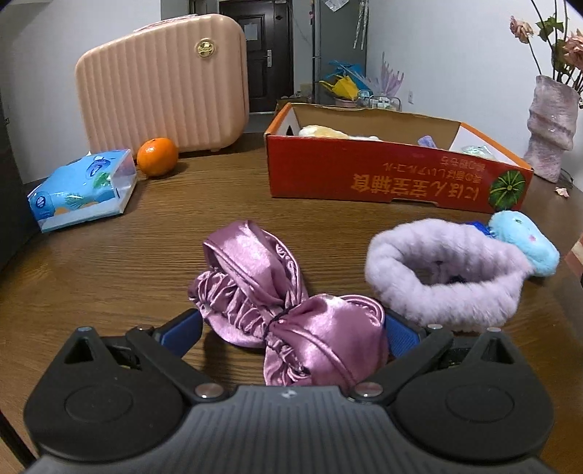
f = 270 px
**Question:** Is it the case that the point at (347, 259) is closer to the camera than the point at (367, 104)? Reply YES or NO.
**Answer:** YES

**Question:** The point at (250, 18) to the point at (415, 241), how far?
**Answer:** About 489.3 cm

**Question:** How far off is the point at (171, 119) from whoever took this picture?
**Answer:** About 37.7 cm

**Question:** camera to the point at (415, 241) distance pls
**Answer:** About 14.3 cm

**Question:** distance from camera to the point at (97, 189)?
**Answer:** About 25.1 cm

**Question:** Estimate the camera's range to the point at (250, 18).
**Answer:** About 328.4 cm

**Question:** Less than 10 cm from the camera: is that where the point at (279, 411) is? Reply YES or NO.
**Answer:** YES

